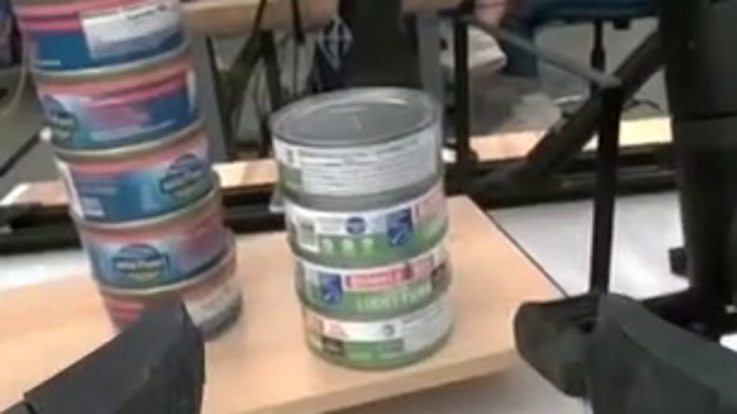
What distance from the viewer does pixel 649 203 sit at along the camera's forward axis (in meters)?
0.656

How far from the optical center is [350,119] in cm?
37.8

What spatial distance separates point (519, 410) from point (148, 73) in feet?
0.887

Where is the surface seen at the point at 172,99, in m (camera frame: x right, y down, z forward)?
(-0.100, -0.055, 0.392)

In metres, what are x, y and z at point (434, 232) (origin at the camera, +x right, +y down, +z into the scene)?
(0.032, 0.013, 0.391)

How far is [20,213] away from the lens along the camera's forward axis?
2.392 ft

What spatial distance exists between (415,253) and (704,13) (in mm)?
177

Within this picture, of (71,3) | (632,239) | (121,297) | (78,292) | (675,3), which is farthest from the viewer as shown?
(632,239)

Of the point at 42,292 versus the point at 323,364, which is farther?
the point at 42,292

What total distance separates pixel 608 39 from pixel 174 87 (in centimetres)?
244.3

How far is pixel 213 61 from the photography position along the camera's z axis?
1.856 m

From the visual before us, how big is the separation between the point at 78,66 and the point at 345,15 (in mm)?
250

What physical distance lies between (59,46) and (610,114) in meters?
0.266

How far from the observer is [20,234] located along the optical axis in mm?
691

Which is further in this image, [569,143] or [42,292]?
[569,143]

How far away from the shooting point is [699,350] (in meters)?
0.089

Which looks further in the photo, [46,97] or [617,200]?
[617,200]

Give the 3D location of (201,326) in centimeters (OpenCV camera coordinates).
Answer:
(-9.5, 6.7, 43.6)

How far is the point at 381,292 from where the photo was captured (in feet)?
1.260

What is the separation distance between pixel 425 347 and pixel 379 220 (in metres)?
0.082

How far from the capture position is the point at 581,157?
2.312 feet

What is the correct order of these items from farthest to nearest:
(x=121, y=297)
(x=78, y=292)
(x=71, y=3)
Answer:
1. (x=78, y=292)
2. (x=121, y=297)
3. (x=71, y=3)

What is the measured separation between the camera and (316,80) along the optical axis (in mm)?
610
